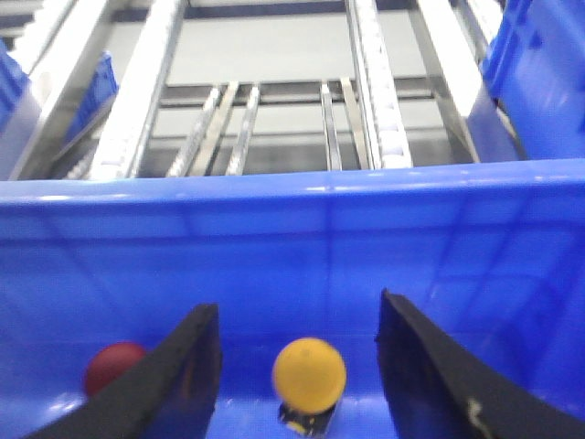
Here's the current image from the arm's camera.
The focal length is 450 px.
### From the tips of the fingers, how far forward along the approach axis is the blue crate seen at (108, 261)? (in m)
0.126

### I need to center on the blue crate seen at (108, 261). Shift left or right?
left

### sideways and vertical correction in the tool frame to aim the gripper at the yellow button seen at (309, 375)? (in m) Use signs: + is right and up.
0.007, -0.094

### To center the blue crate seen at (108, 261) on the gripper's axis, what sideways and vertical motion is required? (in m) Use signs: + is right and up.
-0.104, -0.044

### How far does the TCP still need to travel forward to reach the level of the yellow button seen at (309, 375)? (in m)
0.093

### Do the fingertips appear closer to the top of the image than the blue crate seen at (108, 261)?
no

